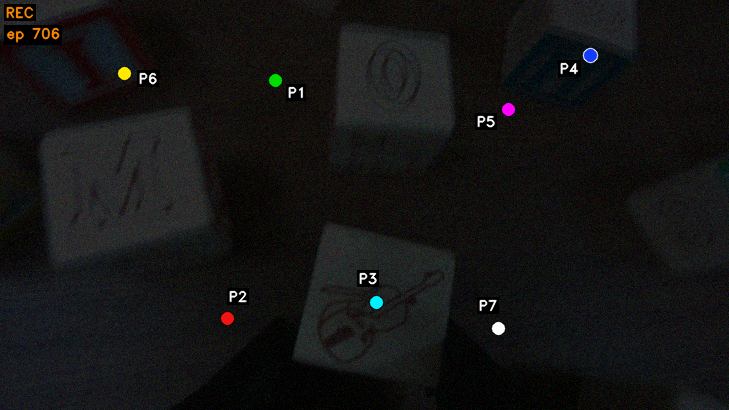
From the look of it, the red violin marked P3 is 8.4 cm from the camera.
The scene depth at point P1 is 12.5 cm.
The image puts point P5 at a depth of 13.6 cm.
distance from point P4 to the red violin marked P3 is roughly 10.3 cm
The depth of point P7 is 11.1 cm.
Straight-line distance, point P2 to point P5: 11.7 cm.
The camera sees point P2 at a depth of 10.0 cm.
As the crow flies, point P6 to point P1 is 4.4 cm.
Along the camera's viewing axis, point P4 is 11.6 cm out.
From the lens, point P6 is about 11.0 cm away.
